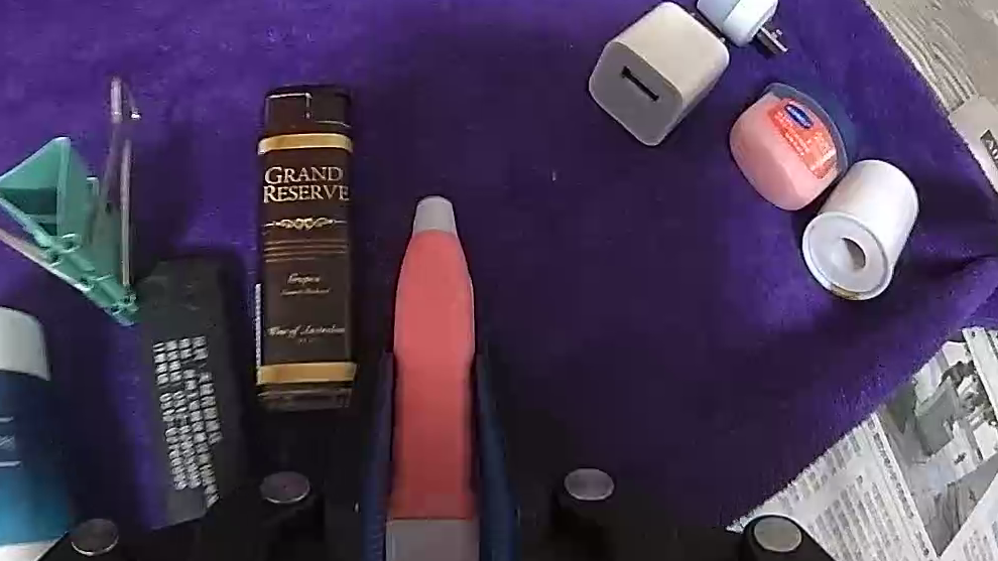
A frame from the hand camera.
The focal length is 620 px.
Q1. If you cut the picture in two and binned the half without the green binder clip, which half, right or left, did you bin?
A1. right

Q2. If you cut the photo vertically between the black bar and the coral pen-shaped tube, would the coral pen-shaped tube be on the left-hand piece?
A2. no

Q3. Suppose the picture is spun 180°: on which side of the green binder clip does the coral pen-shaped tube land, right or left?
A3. left

